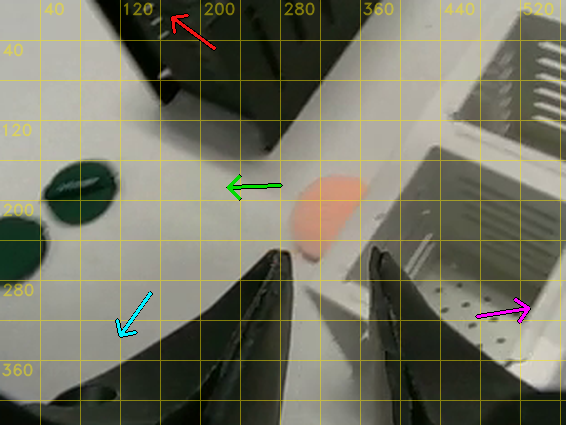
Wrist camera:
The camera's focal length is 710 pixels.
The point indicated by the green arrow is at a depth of 49.8cm.
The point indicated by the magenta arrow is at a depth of 37.6cm.
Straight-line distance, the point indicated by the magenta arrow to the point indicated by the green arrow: 22.1cm.
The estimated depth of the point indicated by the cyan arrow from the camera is 46.5cm.
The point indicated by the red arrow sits 40.5cm from the camera.
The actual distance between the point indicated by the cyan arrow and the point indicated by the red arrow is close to 20.1cm.
